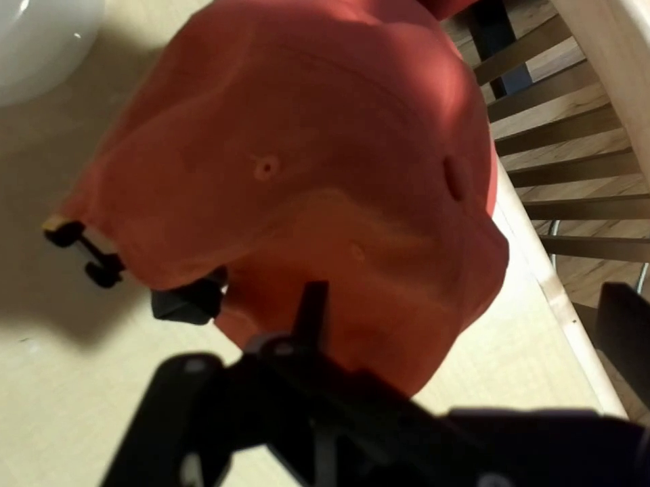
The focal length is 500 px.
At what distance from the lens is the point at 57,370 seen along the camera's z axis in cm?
44.5

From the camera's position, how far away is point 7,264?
43.5 cm

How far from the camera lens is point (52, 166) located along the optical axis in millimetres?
429

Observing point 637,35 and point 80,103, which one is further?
point 80,103

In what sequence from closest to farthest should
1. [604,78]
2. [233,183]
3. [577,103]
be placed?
[233,183] < [604,78] < [577,103]

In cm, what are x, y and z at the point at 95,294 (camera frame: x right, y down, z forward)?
(-19.4, 4.4, 44.2)

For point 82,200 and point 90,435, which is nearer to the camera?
point 82,200

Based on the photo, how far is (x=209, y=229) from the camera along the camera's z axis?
148 mm

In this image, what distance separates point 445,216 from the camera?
0.481ft

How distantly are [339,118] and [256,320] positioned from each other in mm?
90

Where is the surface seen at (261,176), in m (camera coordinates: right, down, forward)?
(-0.018, -0.019, 0.140)

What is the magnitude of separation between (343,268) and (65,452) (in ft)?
1.34

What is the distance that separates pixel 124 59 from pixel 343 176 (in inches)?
14.05

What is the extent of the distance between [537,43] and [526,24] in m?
0.85

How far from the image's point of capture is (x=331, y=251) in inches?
6.25

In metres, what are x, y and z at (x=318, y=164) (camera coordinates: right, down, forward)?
(-0.002, -0.022, 0.138)

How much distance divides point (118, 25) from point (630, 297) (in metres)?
0.43

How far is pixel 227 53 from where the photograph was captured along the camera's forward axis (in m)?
0.16

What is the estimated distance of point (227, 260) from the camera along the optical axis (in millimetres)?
155

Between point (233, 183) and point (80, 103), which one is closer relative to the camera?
point (233, 183)

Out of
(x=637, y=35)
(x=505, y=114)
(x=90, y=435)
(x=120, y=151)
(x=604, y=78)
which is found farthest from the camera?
(x=505, y=114)

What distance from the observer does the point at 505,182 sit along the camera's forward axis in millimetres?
458

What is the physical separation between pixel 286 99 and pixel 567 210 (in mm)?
499
